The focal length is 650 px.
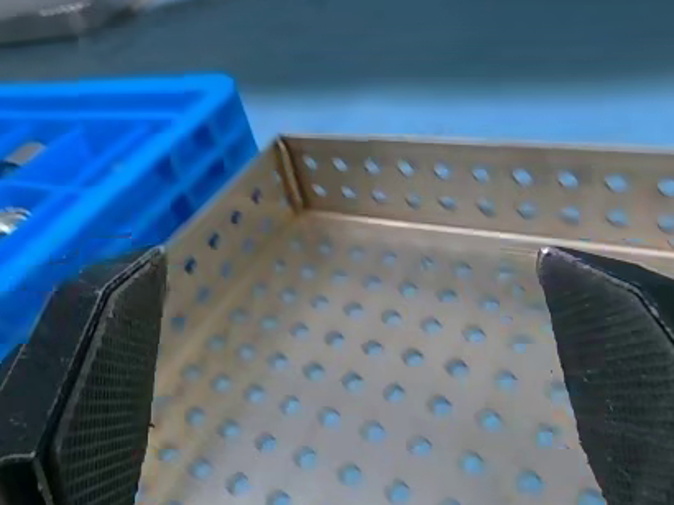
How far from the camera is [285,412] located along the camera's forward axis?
20.4 centimetres

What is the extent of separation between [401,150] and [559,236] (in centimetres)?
6.3

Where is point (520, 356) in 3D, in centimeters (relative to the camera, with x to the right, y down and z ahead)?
(5.4, 3.1, 20.1)

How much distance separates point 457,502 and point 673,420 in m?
0.106

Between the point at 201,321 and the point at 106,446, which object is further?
the point at 201,321

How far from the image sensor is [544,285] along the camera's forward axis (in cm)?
10.6

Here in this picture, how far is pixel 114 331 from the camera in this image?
0.074 m

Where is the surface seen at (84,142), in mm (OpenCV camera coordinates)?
(-135, -58, 334)

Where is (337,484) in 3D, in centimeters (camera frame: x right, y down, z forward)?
(0.0, 6.3, 18.2)

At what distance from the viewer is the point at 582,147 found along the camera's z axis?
21.1 cm

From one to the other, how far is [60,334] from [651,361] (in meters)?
0.067

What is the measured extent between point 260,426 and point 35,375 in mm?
144

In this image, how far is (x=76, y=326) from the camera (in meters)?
0.071

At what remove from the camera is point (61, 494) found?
2.35 inches

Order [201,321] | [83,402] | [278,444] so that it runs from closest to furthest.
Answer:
1. [83,402]
2. [278,444]
3. [201,321]

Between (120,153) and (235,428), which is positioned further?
(120,153)

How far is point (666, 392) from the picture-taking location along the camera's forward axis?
0.075 m

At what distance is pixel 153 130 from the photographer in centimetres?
30.7

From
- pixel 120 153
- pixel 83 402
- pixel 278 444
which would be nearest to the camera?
pixel 83 402

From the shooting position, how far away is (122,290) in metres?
0.079

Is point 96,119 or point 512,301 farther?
point 96,119

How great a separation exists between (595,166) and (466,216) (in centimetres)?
5.1

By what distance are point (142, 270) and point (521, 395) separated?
136 millimetres
